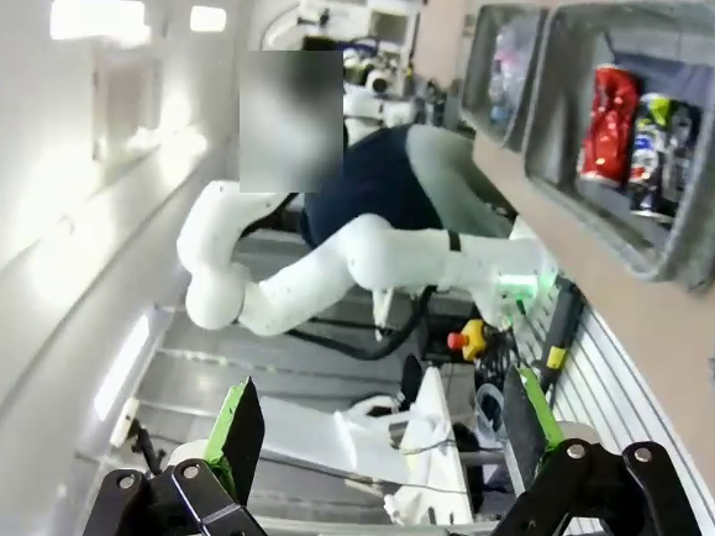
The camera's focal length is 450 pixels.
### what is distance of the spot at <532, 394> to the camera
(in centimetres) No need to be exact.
12 centimetres.

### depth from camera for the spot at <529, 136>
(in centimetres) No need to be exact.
50 centimetres.

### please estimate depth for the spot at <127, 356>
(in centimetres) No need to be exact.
321 centimetres.

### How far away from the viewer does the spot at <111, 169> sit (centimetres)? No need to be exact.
271 centimetres.

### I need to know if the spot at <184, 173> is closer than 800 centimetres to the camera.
Yes.

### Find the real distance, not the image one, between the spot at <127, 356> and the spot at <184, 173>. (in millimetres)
1788 millimetres.

